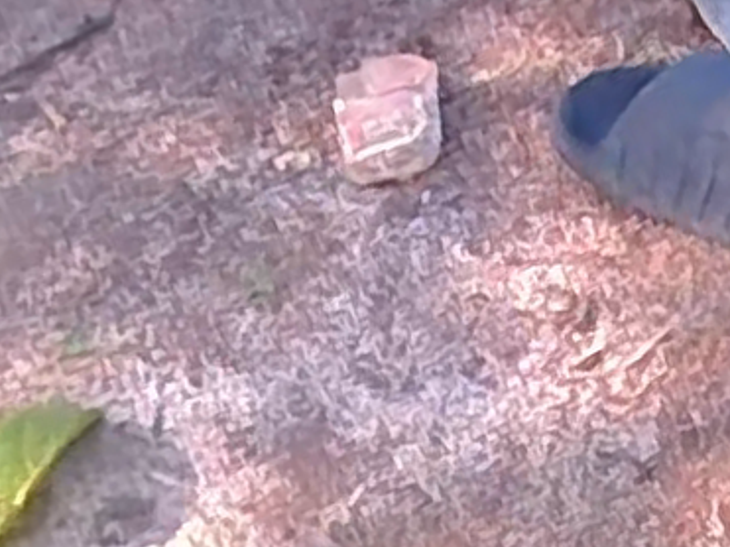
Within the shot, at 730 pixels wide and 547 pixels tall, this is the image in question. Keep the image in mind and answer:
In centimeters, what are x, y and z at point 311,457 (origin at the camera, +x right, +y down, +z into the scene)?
(-2.5, 8.7, 60.5)

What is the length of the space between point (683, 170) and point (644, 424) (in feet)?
0.498

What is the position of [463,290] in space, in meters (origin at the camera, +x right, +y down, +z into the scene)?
(0.053, 0.009, 0.682)

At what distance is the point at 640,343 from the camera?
63.7cm

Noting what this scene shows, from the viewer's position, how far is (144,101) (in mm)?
829

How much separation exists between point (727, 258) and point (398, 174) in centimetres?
19.7

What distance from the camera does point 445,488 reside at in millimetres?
584

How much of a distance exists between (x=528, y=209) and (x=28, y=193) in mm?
284

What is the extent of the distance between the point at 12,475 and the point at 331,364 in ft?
0.517

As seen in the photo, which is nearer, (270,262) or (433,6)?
(270,262)

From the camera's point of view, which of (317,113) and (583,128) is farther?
(317,113)

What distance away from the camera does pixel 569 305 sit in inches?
26.06

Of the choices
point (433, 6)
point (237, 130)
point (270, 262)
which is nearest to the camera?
point (270, 262)

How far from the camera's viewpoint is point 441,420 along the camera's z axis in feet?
2.013

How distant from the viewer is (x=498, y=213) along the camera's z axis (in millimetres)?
722

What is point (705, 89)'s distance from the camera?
68.1 centimetres

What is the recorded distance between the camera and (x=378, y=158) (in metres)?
0.754

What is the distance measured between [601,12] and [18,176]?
0.392 meters

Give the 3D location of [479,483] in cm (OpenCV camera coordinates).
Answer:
(5.3, 9.7, 58.5)

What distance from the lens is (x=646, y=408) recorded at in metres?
0.608

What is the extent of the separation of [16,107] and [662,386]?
0.445 m

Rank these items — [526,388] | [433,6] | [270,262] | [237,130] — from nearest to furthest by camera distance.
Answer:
1. [526,388]
2. [270,262]
3. [237,130]
4. [433,6]
